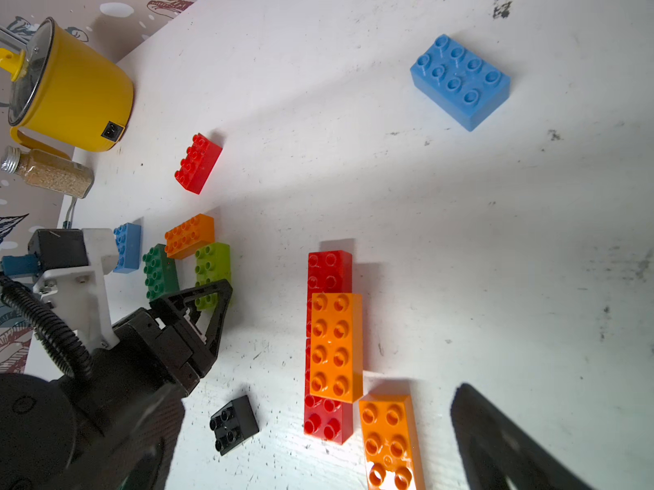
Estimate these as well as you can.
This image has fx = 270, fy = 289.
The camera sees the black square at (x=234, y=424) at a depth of 9.3 inches.
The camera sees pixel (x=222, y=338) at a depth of 11.3 inches.
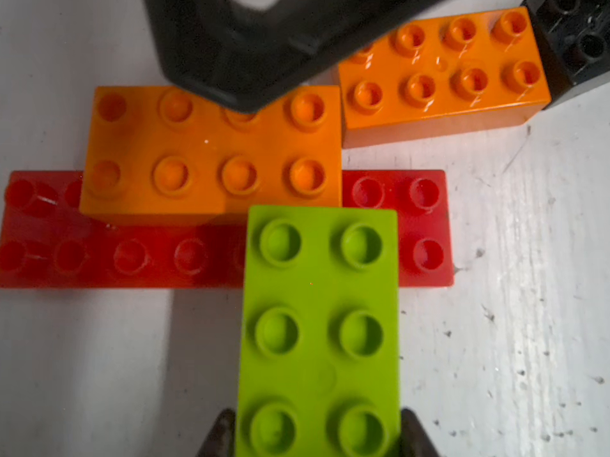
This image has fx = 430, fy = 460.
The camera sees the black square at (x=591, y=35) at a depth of 4.9 inches.
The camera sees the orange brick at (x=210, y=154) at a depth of 4.2 inches.
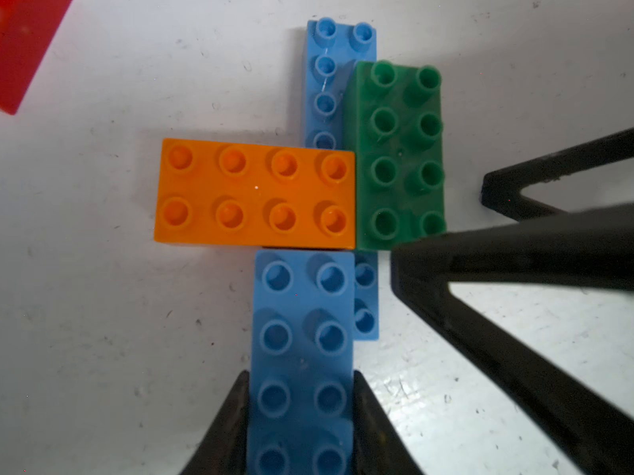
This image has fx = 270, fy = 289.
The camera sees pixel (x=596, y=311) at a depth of 5.9 inches.
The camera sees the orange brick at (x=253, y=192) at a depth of 3.4 inches.
